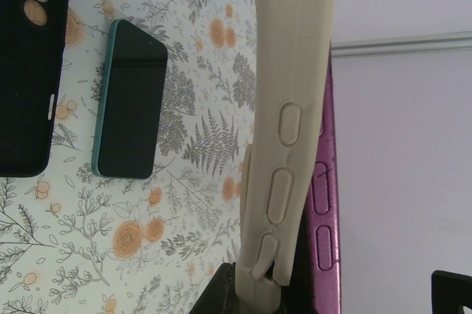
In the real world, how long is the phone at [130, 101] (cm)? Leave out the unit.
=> 14.5
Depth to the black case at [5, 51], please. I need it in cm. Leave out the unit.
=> 20.0
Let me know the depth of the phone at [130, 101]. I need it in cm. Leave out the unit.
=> 29.4
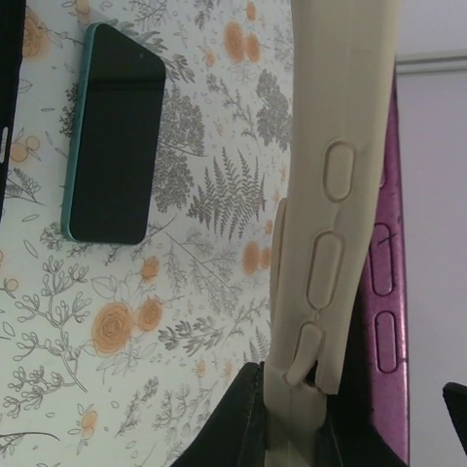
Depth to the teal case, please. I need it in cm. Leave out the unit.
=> 27.2
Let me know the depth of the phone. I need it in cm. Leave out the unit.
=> 29.4
